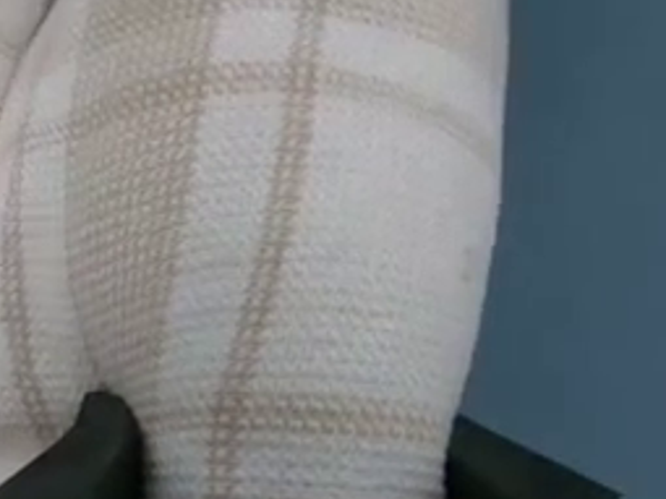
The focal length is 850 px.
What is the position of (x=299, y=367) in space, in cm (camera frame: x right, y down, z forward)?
(-0.4, 1.2, 8.6)

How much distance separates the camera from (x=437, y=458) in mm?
91

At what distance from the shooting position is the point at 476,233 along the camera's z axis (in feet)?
0.33

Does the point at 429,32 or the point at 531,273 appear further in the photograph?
the point at 531,273

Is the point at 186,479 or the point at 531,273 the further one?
the point at 531,273

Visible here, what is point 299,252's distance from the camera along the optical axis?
0.09m

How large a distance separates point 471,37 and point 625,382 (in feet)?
0.33

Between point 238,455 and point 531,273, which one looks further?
point 531,273

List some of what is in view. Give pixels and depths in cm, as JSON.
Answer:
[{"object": "towel", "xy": [265, 194], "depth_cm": 9.1}]

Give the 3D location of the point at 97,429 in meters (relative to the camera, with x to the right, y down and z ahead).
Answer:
(-0.026, 0.020, 0.089)

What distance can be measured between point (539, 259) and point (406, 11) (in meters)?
0.10

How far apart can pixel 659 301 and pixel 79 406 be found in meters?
0.14

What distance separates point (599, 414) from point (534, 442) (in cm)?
1.7

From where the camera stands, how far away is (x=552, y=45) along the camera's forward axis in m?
0.21

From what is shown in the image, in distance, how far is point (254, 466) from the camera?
84 mm

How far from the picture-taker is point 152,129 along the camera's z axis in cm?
9.5

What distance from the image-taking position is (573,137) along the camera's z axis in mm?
203

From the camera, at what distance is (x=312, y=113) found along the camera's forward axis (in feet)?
0.31
